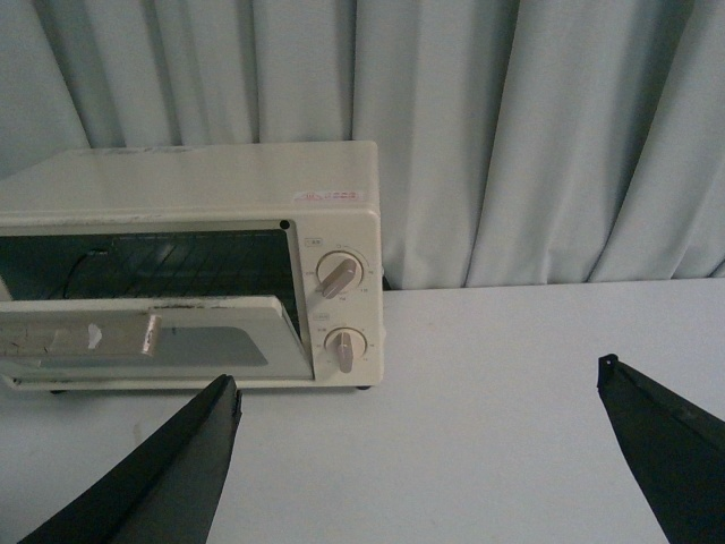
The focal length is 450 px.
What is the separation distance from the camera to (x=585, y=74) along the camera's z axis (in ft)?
1.43

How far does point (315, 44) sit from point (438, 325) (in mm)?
331

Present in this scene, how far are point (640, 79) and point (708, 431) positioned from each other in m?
0.50

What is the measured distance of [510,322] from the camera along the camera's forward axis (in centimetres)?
54.1

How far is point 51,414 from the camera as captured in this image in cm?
42.6

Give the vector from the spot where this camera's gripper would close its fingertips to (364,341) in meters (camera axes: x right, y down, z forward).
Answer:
(-0.007, 0.031, 0.278)

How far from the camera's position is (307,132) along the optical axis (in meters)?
0.48

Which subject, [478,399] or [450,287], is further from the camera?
[450,287]

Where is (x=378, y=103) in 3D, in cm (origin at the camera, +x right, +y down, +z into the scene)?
(1.6, -17.4, 45.1)

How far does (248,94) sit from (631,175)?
436 millimetres

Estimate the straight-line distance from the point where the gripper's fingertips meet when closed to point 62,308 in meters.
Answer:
0.26

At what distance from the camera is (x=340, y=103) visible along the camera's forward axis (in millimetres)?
464

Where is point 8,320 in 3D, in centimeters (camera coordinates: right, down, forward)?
(-21.8, 2.6, 27.5)

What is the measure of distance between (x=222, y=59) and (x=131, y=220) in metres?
0.21

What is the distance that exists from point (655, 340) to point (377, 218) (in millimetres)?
387

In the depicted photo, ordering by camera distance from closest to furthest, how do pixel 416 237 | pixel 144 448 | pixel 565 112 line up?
1. pixel 144 448
2. pixel 565 112
3. pixel 416 237

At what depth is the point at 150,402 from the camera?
1.437 ft

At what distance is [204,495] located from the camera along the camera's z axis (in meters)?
0.08

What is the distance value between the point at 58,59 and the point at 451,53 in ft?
1.29

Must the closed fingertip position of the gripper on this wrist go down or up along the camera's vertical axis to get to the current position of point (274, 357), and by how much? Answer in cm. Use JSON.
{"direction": "down", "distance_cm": 4.6}

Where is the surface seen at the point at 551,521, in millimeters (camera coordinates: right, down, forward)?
(140, 182, 333)

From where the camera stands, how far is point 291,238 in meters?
0.33

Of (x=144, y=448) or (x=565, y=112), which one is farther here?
(x=565, y=112)

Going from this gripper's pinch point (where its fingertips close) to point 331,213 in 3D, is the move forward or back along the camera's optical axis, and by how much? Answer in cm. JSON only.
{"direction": "forward", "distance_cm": 21.9}

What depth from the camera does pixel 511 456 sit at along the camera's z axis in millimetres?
381

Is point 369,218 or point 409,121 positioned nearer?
point 369,218

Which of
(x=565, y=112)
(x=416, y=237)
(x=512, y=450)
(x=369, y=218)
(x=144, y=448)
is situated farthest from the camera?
(x=416, y=237)
